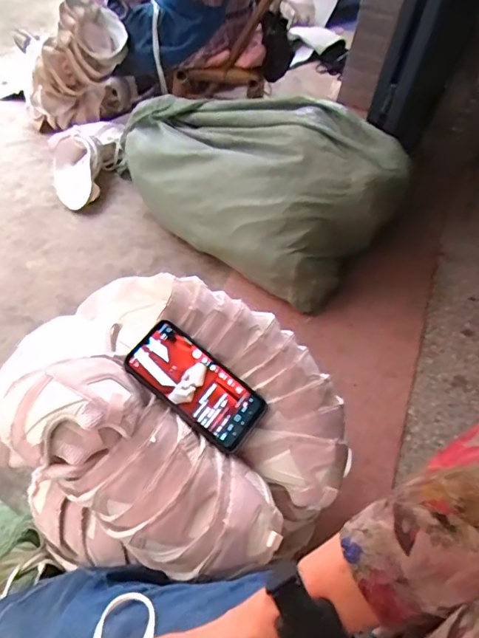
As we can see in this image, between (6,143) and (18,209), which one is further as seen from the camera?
(6,143)

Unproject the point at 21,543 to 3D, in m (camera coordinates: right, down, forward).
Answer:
(-0.323, 0.333, 0.728)

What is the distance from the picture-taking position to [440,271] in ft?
4.648

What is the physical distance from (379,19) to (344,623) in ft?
6.668

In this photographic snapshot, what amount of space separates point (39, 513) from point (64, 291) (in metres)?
0.718

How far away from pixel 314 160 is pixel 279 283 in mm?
294

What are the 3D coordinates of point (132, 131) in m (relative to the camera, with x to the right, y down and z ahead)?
(-0.280, -0.492, 1.288)

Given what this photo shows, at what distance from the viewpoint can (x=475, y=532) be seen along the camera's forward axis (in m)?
0.273

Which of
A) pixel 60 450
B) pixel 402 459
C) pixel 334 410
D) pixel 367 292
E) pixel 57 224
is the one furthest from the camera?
pixel 57 224

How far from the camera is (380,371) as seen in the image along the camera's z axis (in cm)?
114.8

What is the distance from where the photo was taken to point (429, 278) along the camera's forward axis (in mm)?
1386

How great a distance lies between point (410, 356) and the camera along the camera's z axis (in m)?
1.203

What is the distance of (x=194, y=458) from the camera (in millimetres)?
529

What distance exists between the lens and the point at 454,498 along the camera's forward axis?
0.916 feet

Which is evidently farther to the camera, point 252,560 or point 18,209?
point 18,209

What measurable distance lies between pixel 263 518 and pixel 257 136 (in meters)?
0.937

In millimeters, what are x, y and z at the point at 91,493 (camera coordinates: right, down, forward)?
(-154, 182, 510)

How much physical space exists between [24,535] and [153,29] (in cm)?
146.8

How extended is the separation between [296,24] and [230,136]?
5.416ft

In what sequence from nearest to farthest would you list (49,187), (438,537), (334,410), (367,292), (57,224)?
(438,537) → (334,410) → (367,292) → (57,224) → (49,187)

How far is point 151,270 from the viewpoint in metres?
1.305

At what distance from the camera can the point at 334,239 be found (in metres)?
1.164
